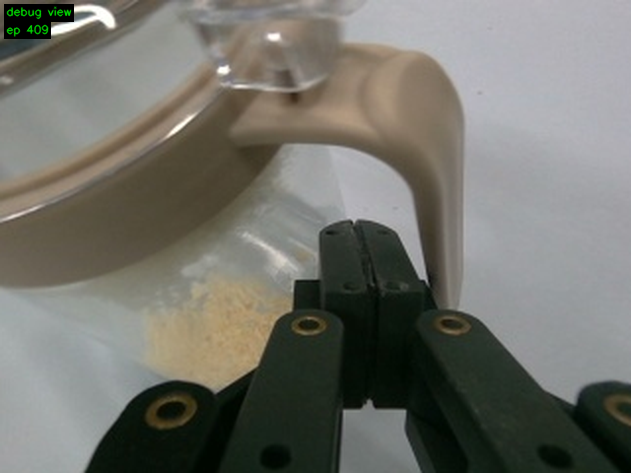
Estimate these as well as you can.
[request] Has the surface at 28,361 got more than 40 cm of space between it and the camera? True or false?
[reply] false
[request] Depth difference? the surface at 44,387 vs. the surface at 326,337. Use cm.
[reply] about 7.9 cm
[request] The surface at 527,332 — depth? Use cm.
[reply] about 11.9 cm
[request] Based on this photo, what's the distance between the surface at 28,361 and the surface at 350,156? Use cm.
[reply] about 14.0 cm
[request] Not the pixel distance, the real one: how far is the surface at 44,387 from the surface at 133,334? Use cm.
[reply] about 3.4 cm
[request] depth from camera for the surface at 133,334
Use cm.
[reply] about 14.9 cm
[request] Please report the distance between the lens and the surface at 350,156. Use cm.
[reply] about 17.0 cm
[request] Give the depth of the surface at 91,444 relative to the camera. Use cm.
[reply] about 13.1 cm
